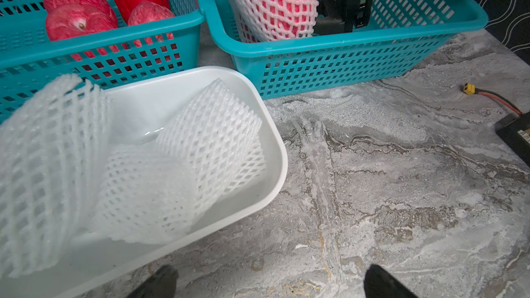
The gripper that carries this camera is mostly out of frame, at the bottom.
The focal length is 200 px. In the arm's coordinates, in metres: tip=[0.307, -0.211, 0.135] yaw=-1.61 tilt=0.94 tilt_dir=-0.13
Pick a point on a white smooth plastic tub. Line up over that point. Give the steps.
White smooth plastic tub: pixel (97, 259)
Where the gripper would land: (258, 275)
Gap right in the image ≈ -0.156 m
Gap up in the image ≈ 0.013 m
Image right, in the arm's axes = (cos(yaw), sin(yaw)) = (cos(-1.61), sin(-1.61)) = (-0.039, -0.999)
Image up, in the arm's axes = (-sin(yaw), cos(yaw)) = (0.999, -0.039)
Move = gap right * image right + gap up * image up = -0.156 * (-0.039, -0.999) + 0.013 * (0.999, -0.039) = (0.019, 0.155) m
Target = tip + move = (0.307, -0.211) + (0.019, 0.155) = (0.326, -0.056) m
Distance to move = sqrt(0.019^2 + 0.155^2) = 0.156 m
Lined up before the move (within 0.02 m)? 0.156 >= 0.02, so no
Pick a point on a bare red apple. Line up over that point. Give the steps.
Bare red apple: pixel (73, 20)
Where the gripper would land: (258, 275)
Gap right in the image ≈ -0.224 m
Gap up in the image ≈ 0.245 m
Image right, in the arm's axes = (cos(yaw), sin(yaw)) = (cos(-1.61), sin(-1.61)) = (-0.039, -0.999)
Image up, in the arm's axes = (-sin(yaw), cos(yaw)) = (0.999, -0.039)
Move = gap right * image right + gap up * image up = -0.224 * (-0.039, -0.999) + 0.245 * (0.999, -0.039) = (0.253, 0.214) m
Target = tip + move = (0.307, -0.211) + (0.253, 0.214) = (0.560, 0.003) m
Distance to move = sqrt(0.253^2 + 0.214^2) = 0.331 m
Lined up before the move (within 0.02 m)? 0.331 >= 0.02, so no
